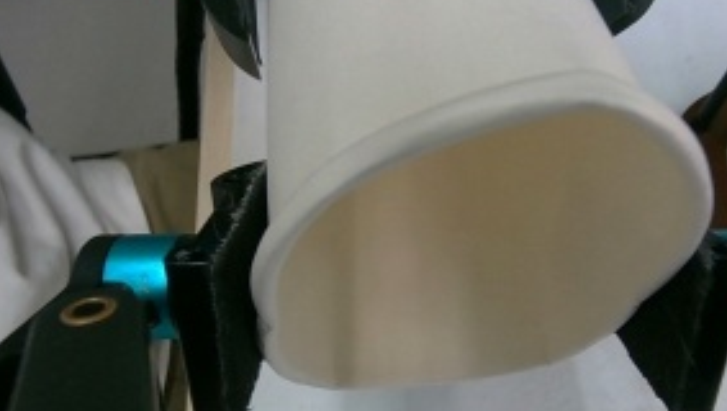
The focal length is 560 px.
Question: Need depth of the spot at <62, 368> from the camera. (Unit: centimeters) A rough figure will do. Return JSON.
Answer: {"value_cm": 6}

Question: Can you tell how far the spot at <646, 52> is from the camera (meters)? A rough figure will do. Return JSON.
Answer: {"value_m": 0.27}

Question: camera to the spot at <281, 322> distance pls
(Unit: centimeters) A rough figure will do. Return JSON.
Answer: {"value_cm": 8}

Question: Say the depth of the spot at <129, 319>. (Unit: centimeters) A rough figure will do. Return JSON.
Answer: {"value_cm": 7}

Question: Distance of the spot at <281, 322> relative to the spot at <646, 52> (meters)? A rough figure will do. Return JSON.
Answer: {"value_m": 0.26}

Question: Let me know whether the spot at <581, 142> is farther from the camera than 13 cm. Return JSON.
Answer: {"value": false}

